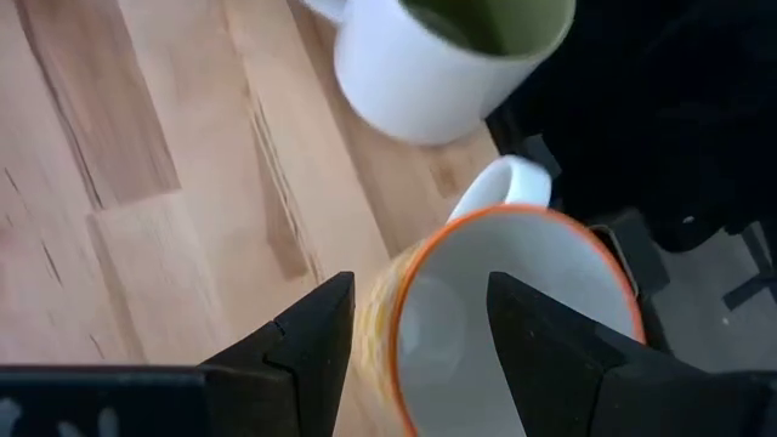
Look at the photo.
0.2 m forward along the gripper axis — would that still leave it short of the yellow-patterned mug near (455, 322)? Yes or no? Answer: no
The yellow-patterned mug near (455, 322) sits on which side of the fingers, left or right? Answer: right
